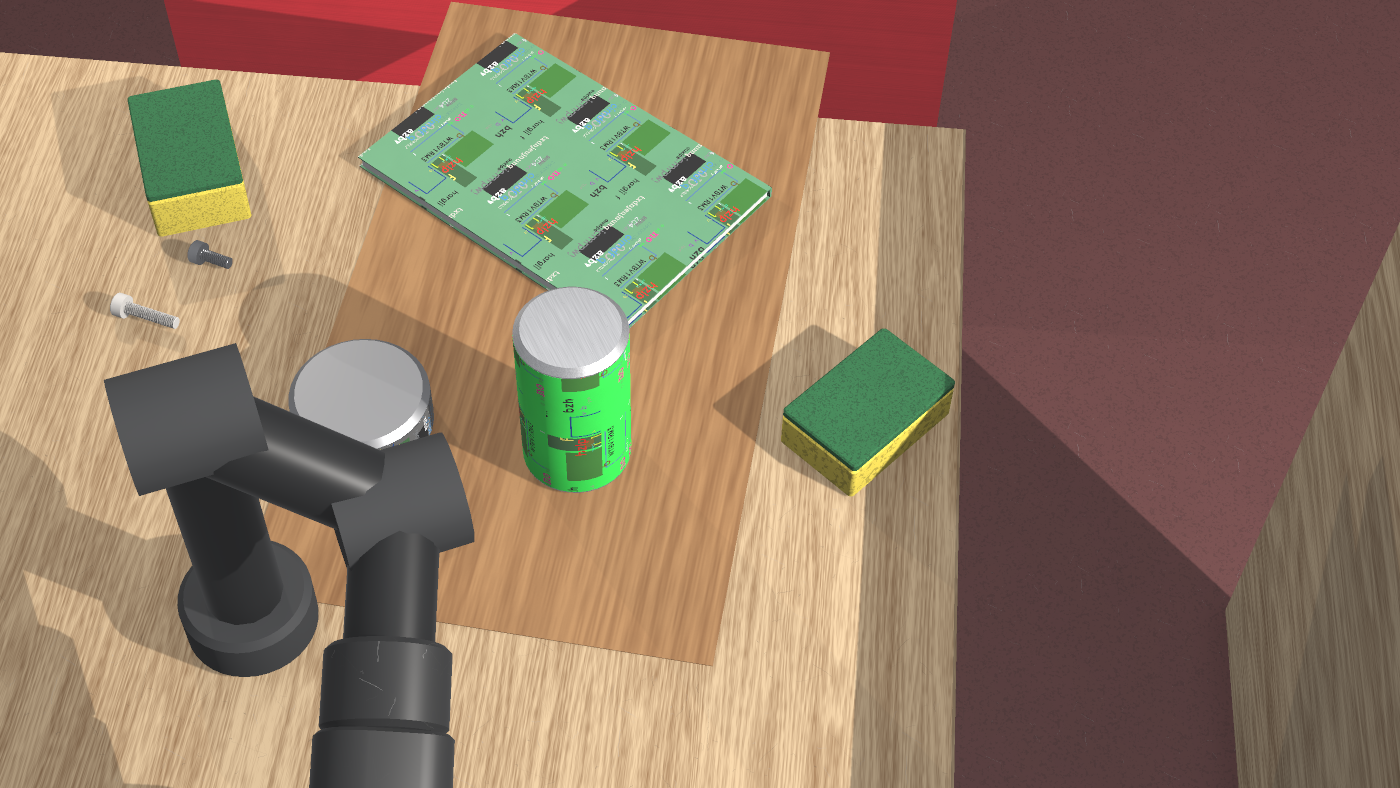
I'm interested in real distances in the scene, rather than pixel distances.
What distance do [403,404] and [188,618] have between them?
0.182m

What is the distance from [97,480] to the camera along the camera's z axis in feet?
3.946

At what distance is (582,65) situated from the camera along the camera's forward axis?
55.97 inches

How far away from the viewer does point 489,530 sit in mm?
1186

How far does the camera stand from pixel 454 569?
116.9cm

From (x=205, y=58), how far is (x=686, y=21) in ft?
1.513

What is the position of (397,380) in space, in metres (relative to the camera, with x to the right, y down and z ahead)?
(-0.183, -0.008, 1.207)

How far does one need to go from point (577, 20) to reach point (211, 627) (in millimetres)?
559

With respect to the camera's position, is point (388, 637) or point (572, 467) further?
point (572, 467)

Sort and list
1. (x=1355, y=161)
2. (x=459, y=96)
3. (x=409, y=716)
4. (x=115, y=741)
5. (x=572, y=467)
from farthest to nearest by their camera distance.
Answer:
1. (x=1355, y=161)
2. (x=459, y=96)
3. (x=572, y=467)
4. (x=115, y=741)
5. (x=409, y=716)

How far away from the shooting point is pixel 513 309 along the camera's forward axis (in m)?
1.287

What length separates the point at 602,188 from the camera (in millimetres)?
1338

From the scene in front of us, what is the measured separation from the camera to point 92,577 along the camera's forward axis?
1162mm

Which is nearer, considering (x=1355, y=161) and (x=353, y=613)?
(x=353, y=613)

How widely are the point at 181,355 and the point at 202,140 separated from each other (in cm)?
15.3

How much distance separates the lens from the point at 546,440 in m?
1.161

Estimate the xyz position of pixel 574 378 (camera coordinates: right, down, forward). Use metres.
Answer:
(-0.070, -0.009, 1.107)
